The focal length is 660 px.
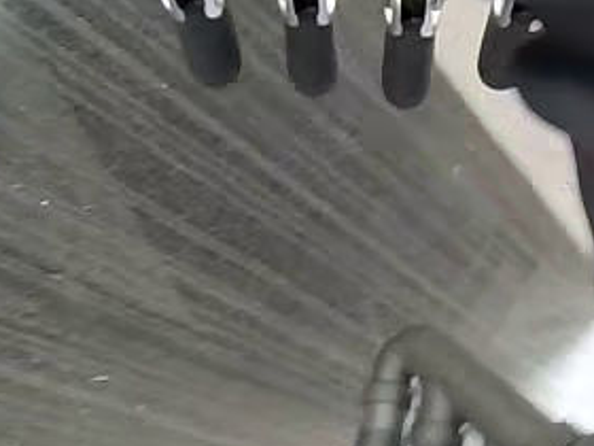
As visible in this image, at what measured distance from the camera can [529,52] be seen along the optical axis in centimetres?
6.7

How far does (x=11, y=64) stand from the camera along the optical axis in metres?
0.622

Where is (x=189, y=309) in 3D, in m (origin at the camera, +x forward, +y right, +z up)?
(0.782, -0.119, -0.096)

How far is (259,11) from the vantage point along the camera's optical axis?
68.9 cm

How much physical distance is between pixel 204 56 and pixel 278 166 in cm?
59.7

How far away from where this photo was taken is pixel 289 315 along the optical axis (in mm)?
844

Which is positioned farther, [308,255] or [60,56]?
[308,255]

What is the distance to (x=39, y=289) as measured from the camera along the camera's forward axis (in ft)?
2.306

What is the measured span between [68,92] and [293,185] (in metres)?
0.251

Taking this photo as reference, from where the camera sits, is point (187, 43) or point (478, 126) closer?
point (187, 43)

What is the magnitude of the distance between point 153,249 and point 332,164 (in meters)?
0.220

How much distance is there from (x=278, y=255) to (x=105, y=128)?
244 millimetres

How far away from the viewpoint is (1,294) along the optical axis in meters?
0.689

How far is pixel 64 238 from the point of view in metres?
0.695

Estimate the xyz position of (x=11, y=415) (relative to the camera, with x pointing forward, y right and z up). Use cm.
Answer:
(74.1, -28.6, -19.6)

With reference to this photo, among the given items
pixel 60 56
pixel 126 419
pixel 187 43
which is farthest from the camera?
pixel 126 419

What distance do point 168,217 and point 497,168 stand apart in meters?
0.459

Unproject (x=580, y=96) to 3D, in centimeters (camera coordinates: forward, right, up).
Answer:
(6.1, 2.7, 1.2)

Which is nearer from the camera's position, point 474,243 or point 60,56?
point 60,56

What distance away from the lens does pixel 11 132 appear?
642mm

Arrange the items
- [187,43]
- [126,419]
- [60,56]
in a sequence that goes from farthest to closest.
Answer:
[126,419] > [60,56] > [187,43]

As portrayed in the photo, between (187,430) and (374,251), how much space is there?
31.6cm

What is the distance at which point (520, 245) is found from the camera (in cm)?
99.0
